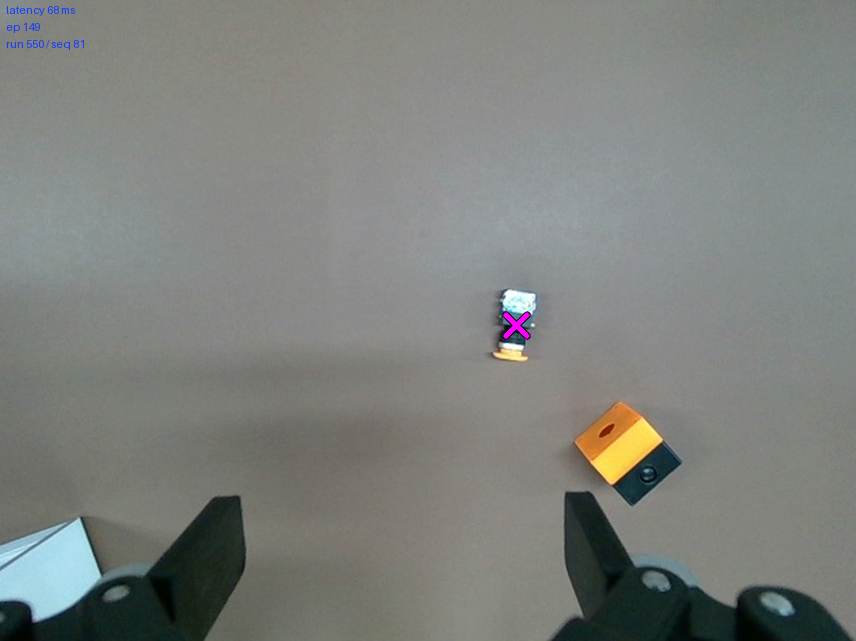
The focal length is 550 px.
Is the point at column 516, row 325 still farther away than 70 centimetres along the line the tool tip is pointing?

No

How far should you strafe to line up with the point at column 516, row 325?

Right: 9.8 centimetres

